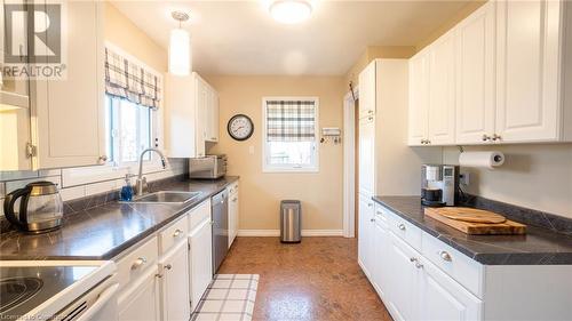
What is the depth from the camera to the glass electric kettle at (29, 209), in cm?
134.6
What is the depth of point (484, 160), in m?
1.775
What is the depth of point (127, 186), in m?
2.252
